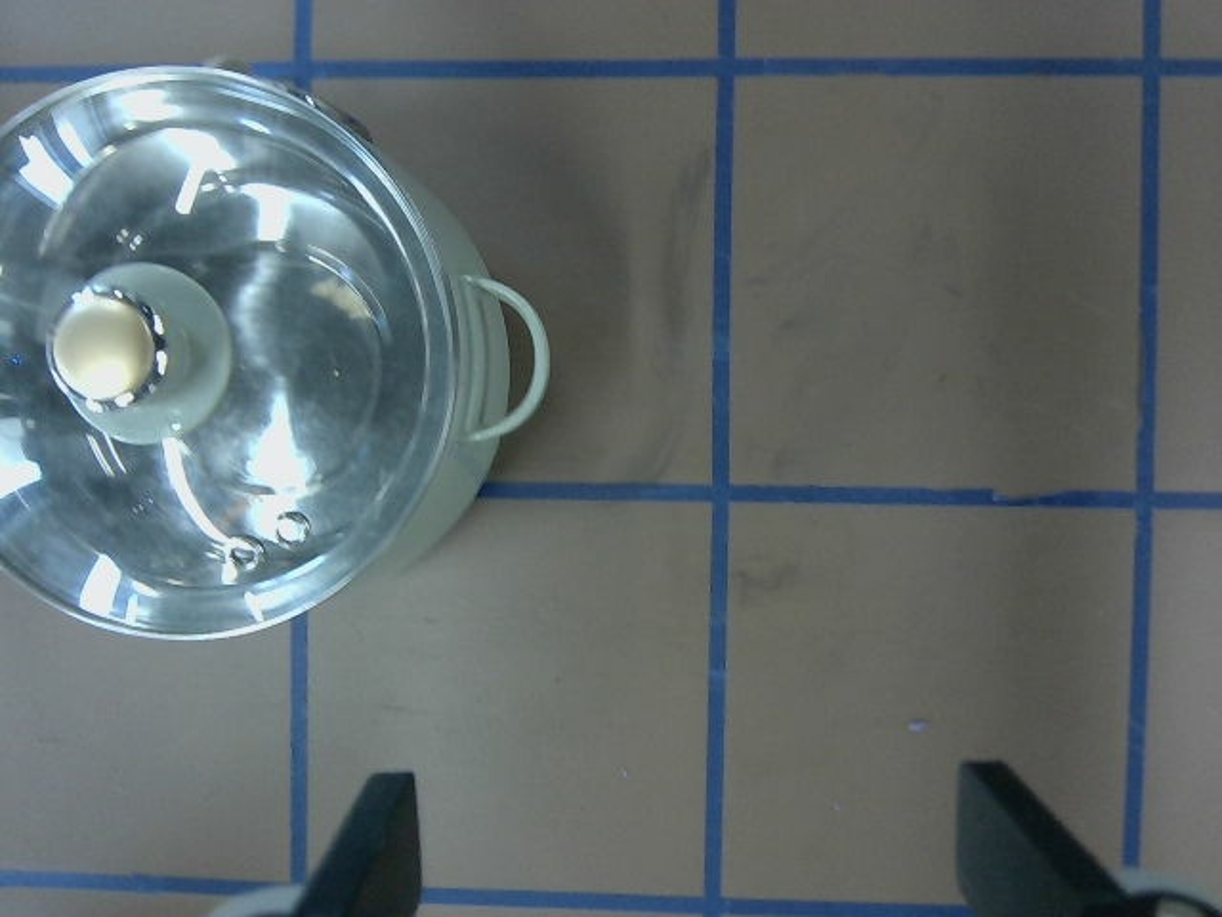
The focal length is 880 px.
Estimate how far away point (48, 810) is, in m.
0.53
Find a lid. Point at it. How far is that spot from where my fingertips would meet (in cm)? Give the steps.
Where the fingertips would meet: at (682, 784), depth ~ 16.0 cm
Lid: at (226, 333), depth ~ 35.0 cm
Forward = object depth - fingertip depth = 35.0 - 16.0 = 19.0 cm
Right of the fingertips ~ -16.8 cm
Down from the fingertips ~ -10.7 cm
Total distance = sqrt(forward**2 + right**2 + down**2) = sqrt(19.0**2 + (-16.8)**2 + (-10.7)**2) = 27.5 cm
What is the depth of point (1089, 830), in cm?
50.4
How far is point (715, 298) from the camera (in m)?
0.50
